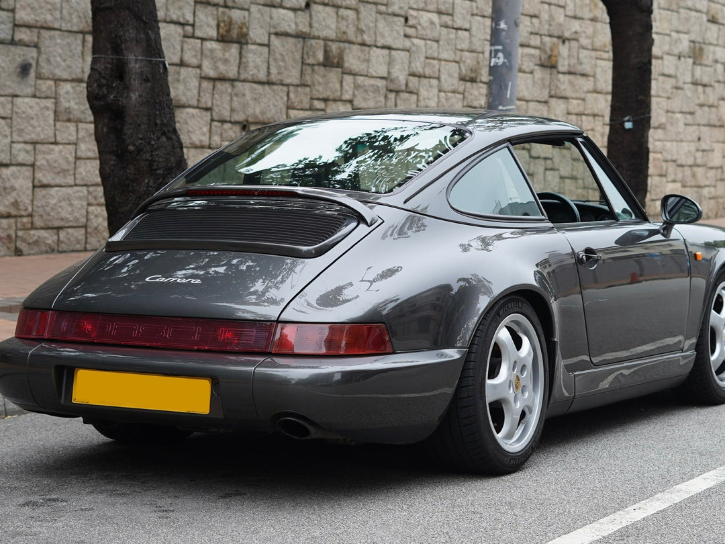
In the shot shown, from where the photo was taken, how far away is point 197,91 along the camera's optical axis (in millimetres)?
13294

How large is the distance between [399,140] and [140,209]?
3.55 feet

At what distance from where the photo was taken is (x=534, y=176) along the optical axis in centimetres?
535

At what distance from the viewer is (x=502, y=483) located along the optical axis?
4662 millimetres

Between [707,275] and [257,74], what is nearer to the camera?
[707,275]

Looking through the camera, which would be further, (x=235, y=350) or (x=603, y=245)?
(x=603, y=245)

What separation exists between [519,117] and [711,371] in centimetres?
173

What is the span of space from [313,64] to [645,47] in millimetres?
3893

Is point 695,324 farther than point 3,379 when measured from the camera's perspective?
Yes

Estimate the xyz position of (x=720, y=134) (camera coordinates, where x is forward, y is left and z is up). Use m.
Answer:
(22.98, -6.71, 2.57)

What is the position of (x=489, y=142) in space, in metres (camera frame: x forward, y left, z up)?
(5.11, -0.53, 0.53)

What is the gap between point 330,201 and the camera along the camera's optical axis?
15.0 ft

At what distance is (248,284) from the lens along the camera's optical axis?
4.22 meters

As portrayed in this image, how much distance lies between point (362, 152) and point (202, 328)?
1.19 meters

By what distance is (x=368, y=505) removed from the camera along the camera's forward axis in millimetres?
4322

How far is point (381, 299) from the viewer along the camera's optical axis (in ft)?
13.8

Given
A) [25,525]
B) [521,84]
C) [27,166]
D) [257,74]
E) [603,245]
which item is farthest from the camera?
[521,84]

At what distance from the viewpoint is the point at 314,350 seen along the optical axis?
408cm

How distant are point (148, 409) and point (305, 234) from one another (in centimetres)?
82

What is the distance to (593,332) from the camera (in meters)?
5.23

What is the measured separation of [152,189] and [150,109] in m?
0.54

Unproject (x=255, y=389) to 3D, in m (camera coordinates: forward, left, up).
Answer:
(4.03, 0.35, -0.38)

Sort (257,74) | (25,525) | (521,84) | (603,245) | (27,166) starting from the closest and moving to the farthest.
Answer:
(25,525) → (603,245) → (27,166) → (257,74) → (521,84)
